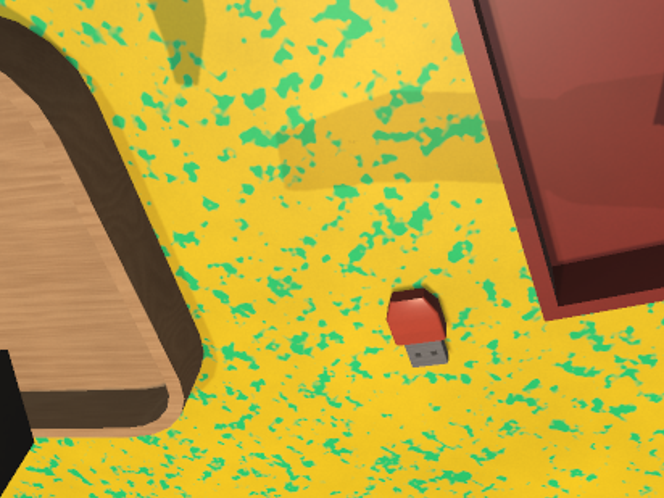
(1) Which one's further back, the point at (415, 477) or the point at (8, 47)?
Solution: The point at (415, 477).
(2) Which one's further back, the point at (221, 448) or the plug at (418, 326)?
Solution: The point at (221, 448).
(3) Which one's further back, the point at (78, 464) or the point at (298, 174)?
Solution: The point at (78, 464).
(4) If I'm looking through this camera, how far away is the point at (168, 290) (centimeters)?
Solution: 21.3 cm.
